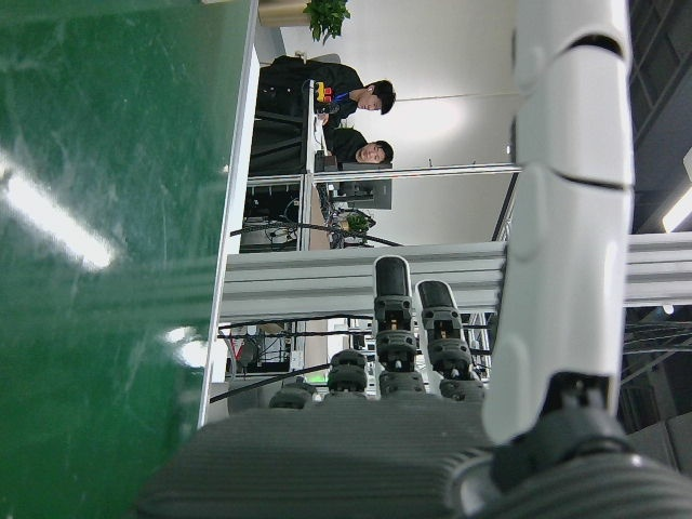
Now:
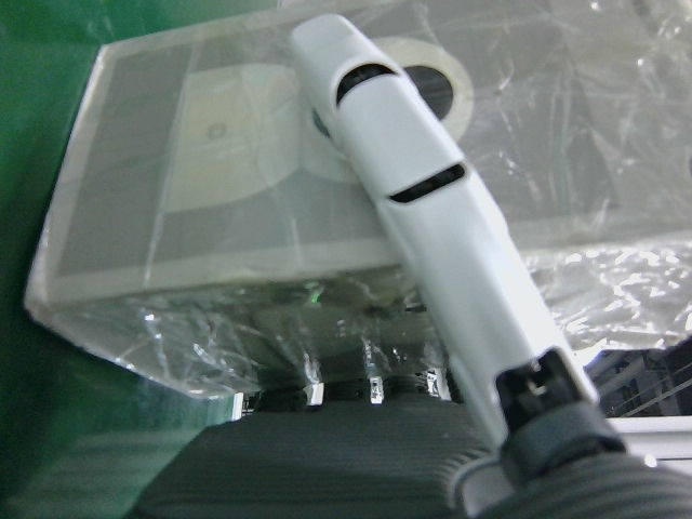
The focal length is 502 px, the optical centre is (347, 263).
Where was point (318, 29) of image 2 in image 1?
out of view
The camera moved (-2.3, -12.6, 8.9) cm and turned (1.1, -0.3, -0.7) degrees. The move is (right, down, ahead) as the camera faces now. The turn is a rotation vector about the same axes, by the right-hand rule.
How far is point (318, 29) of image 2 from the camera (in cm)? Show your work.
In image 1: out of view, so can't triangulate
Estimated depth ≈ 19.2 cm
